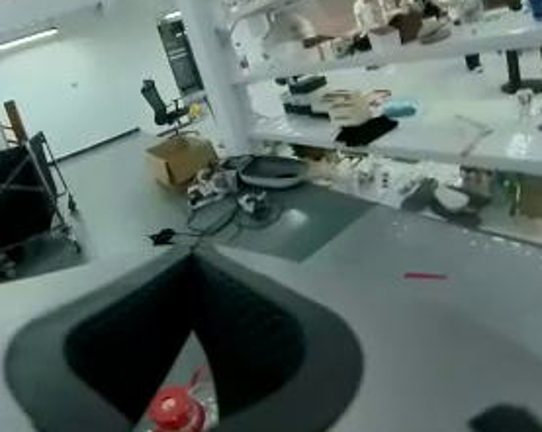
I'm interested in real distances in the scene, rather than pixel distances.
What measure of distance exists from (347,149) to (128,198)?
5.879 ft

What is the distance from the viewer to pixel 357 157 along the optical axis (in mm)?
2184

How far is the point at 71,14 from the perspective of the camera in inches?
137.49

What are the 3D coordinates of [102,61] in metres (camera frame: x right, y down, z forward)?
(-2.982, -2.639, 4.162)

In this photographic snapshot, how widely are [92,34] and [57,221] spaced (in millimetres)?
4167

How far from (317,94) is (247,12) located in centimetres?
75.0

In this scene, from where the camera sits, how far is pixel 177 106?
452.4 cm

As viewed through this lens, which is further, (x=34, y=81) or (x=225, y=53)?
(x=34, y=81)

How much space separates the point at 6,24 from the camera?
2.549m

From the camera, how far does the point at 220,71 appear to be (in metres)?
1.890

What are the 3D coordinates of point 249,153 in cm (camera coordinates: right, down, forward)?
(-15.6, -46.9, 224.9)

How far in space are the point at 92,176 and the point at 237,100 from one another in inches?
85.97

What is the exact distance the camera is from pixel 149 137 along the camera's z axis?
4.265 m

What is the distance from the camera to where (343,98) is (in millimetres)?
1829

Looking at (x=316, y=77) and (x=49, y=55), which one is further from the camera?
(x=49, y=55)

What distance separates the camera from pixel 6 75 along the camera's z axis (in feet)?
10.752
